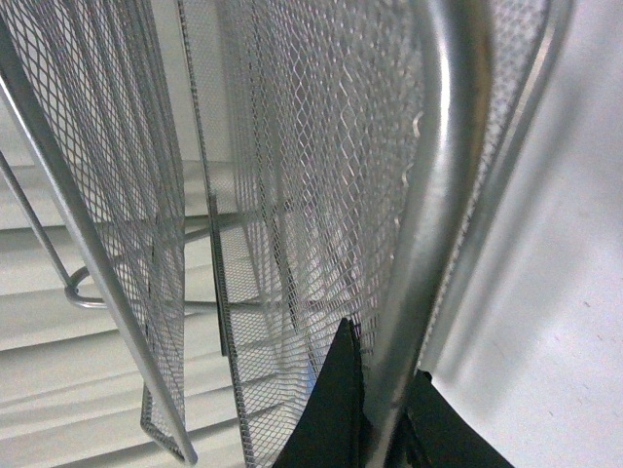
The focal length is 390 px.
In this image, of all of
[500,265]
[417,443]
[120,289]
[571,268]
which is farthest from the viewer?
[500,265]

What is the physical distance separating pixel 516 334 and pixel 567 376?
0.026 meters

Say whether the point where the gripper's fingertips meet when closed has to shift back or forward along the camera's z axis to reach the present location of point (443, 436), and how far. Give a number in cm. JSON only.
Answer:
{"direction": "back", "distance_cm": 3.8}

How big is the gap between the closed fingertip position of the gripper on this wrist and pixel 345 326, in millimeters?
11

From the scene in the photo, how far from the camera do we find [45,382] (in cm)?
54.2

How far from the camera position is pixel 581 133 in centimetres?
12.8

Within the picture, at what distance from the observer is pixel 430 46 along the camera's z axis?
0.064 meters

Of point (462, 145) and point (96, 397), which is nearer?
point (462, 145)

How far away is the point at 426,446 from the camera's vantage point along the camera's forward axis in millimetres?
61

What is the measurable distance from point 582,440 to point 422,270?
0.139 metres

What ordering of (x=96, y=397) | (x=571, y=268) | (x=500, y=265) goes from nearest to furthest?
(x=571, y=268)
(x=500, y=265)
(x=96, y=397)

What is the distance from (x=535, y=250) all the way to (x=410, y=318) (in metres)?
0.115

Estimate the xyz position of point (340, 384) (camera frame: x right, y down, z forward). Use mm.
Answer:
(5, 27, 72)

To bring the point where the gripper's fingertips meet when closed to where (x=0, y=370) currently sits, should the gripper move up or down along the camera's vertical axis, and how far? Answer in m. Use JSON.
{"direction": "down", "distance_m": 0.149}

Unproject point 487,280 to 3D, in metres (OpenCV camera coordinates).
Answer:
(0.084, 0.020, 0.184)

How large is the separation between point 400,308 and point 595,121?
0.107m

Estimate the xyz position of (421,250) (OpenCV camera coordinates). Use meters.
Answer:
(0.018, 0.002, 0.063)

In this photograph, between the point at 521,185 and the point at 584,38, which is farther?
the point at 521,185

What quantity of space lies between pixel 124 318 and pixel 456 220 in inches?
4.04

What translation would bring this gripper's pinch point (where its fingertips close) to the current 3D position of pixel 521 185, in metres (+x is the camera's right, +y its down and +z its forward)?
(0.077, -0.044, 0.056)

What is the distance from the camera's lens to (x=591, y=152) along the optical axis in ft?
0.414

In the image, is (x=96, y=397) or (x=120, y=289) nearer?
(x=120, y=289)

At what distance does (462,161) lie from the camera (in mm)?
62

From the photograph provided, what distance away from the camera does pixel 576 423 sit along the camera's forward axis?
0.148 metres

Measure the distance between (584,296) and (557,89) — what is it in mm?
74

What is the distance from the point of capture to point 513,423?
0.594ft

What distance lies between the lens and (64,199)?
0.100 meters
